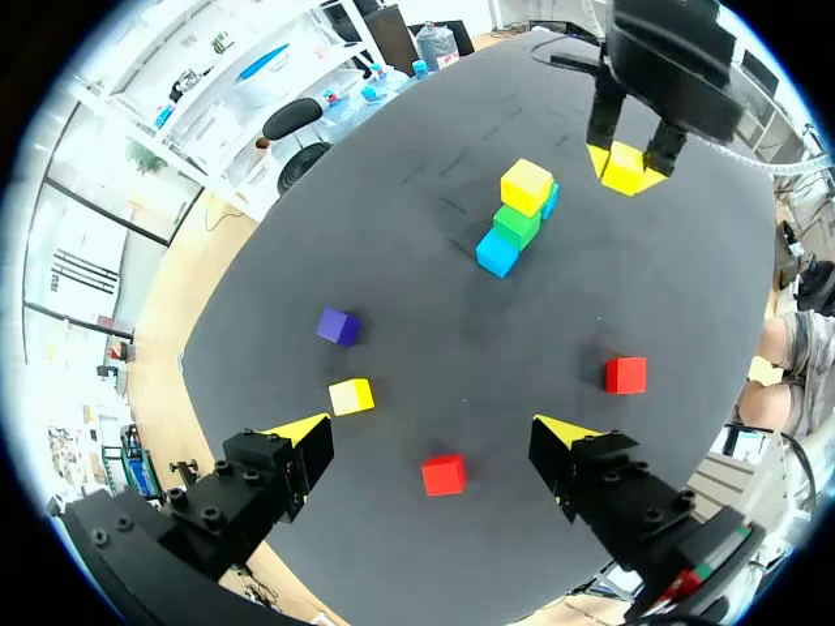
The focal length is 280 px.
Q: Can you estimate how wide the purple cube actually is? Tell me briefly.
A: My estimate is 4.3 centimeters.
